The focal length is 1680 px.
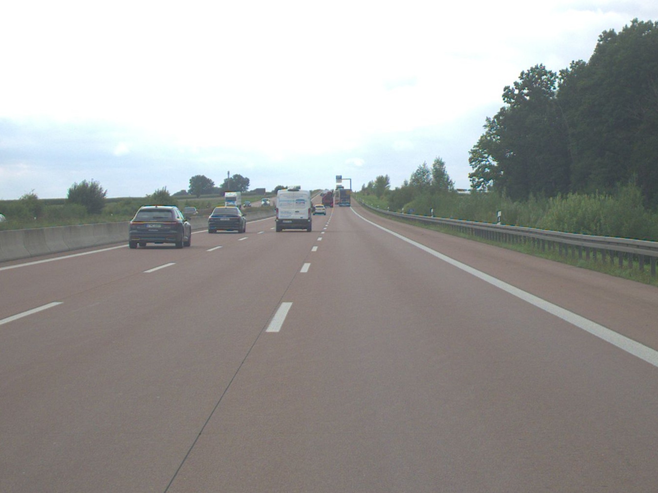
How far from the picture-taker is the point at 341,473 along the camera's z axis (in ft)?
31.3

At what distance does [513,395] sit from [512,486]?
430cm

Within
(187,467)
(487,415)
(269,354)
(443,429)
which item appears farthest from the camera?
(269,354)

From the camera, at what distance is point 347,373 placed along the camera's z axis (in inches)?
598

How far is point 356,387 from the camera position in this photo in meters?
14.0

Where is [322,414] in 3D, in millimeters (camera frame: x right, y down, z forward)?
(-46, 1215, 12257)

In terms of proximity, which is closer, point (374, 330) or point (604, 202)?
point (374, 330)

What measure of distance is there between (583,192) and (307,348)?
194 ft

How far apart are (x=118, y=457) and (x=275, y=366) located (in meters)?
5.64

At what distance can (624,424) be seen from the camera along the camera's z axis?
38.3 ft

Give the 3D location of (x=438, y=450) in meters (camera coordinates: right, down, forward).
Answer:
(0.67, 1.25, 10.37)

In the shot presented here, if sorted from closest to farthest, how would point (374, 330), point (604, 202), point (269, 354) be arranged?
1. point (269, 354)
2. point (374, 330)
3. point (604, 202)

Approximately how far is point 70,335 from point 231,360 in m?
3.48

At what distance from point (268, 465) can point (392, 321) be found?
11831 millimetres

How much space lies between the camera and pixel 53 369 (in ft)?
50.9

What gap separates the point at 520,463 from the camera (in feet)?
32.6

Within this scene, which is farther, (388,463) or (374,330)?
(374,330)

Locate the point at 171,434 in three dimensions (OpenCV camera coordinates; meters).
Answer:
(-1.04, 1.24, 11.17)

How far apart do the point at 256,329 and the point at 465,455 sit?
1014cm

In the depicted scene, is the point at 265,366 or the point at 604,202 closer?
the point at 265,366

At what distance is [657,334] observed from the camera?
19675mm

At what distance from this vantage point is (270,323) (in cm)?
2133

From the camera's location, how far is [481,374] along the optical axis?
15004 millimetres
